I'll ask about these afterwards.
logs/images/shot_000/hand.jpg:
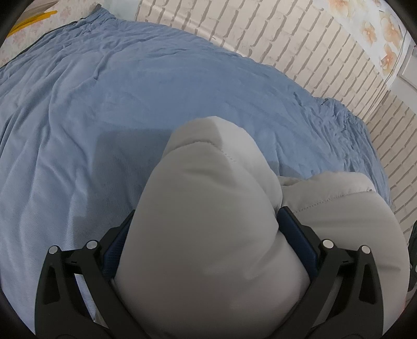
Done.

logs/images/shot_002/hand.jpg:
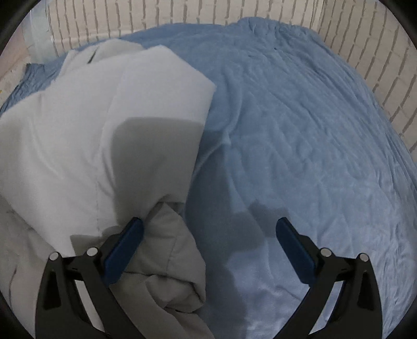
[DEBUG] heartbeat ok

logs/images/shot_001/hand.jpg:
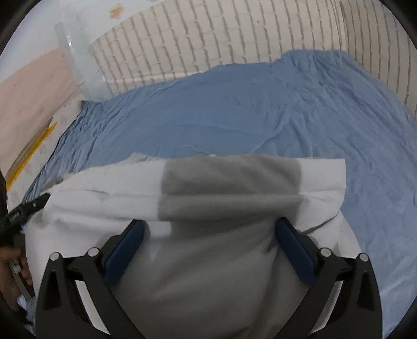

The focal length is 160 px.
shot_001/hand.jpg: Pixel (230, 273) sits 97 mm from the camera.
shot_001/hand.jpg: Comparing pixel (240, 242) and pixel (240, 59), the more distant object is pixel (240, 59).
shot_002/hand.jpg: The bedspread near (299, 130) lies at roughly 217 mm from the camera.
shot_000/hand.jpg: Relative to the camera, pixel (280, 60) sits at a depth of 733 mm.
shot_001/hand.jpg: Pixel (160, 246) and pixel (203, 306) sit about 55 mm from each other.
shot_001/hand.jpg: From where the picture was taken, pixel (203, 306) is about 82 mm away.
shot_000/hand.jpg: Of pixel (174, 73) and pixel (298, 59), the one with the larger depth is pixel (298, 59).
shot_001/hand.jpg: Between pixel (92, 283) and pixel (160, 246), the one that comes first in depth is pixel (92, 283).
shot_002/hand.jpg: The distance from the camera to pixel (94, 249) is 62 mm.
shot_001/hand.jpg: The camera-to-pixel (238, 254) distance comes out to 106 mm.
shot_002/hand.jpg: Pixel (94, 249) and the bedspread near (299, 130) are 274 mm apart.
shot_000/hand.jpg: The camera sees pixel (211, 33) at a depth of 665 mm.
